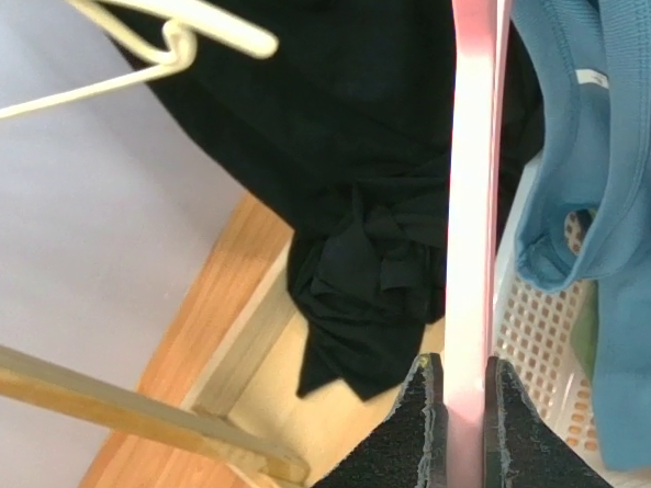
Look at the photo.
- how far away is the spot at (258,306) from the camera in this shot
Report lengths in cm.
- 71.7 centimetres
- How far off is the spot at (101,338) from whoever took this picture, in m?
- 0.801 metres
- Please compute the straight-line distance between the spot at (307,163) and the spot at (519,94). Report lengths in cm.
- 20.3 centimetres
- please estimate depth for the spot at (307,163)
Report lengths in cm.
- 63.7 centimetres
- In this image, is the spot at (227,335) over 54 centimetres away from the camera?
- yes
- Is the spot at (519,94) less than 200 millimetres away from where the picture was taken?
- no
